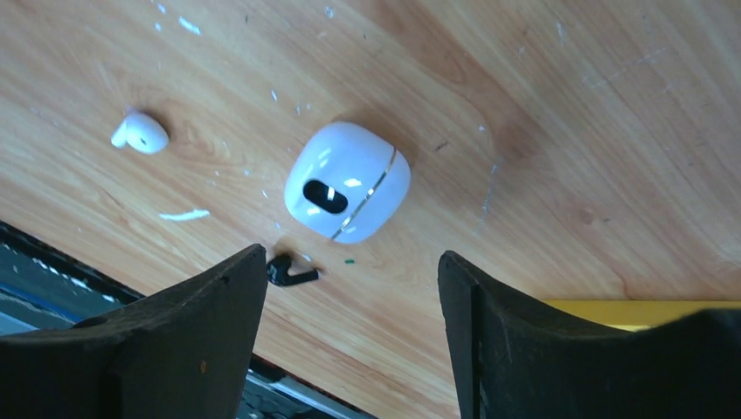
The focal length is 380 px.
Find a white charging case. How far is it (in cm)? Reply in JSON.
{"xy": [350, 174], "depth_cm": 14.0}
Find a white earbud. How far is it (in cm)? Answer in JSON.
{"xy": [140, 133], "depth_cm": 16.1}
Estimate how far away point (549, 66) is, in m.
0.125
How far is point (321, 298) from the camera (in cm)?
23.8
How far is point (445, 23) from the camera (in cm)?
12.2
